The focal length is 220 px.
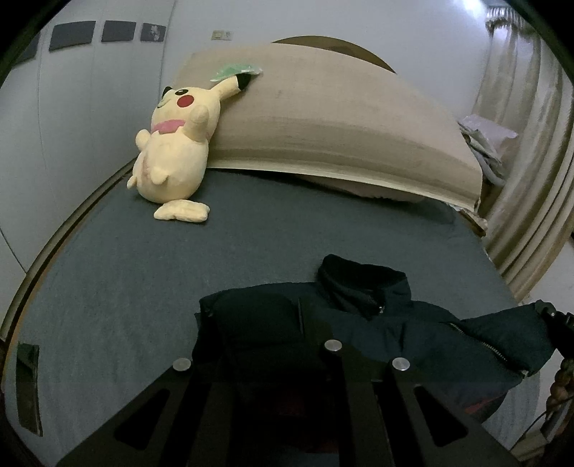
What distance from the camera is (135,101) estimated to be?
1052 mm

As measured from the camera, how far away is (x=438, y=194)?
60.0cm

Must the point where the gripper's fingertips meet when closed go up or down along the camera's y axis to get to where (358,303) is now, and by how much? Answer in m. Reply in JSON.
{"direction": "down", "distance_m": 0.049}

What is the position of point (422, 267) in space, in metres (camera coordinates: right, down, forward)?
(0.349, 0.054, 0.494)

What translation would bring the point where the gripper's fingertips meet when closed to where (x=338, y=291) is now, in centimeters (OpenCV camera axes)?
(7.7, 3.3, 19.6)

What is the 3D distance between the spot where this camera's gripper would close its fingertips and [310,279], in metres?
0.26

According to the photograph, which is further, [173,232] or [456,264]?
[456,264]

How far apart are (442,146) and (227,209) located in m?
0.67

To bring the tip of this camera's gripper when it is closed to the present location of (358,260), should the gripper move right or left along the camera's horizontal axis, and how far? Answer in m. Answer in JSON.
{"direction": "right", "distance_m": 0.154}

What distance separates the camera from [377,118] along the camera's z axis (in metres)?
0.51

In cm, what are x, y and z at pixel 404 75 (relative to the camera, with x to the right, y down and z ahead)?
(91.8, -134.8, 115.4)

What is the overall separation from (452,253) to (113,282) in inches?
35.73

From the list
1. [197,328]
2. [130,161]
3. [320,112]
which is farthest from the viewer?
[130,161]

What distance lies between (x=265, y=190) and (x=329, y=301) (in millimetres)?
360

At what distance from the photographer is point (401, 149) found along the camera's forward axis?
1.724ft

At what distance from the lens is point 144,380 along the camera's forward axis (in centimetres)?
19.8

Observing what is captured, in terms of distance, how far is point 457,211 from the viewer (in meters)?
0.92

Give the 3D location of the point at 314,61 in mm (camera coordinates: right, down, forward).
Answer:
(86, -592, 517)

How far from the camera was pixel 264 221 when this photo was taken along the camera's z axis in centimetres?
47.5

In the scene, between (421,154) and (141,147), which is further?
(421,154)

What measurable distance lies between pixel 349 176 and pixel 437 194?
0.33m

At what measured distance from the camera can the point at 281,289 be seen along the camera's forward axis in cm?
33.9

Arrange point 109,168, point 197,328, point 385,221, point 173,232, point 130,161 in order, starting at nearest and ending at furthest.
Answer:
point 197,328 < point 173,232 < point 385,221 < point 109,168 < point 130,161

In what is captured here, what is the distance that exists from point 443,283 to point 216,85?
2.557 ft

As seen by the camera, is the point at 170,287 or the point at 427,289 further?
the point at 427,289

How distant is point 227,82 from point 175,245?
1.396 feet

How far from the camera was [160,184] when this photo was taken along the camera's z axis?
0.37 metres
